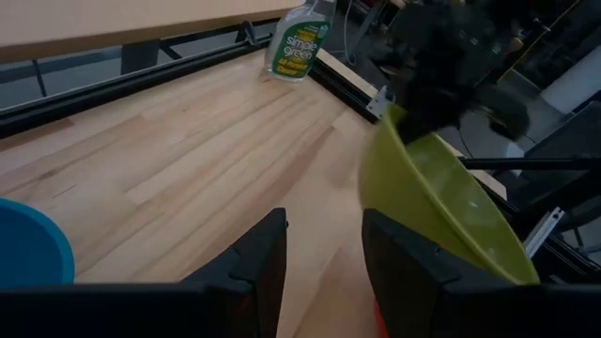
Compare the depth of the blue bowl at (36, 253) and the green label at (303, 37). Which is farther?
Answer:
Probably the green label.
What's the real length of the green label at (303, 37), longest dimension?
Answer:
Looks like 12.2 centimetres.
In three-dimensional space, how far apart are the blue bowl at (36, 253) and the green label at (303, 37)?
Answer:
Best guess: 55.3 centimetres.
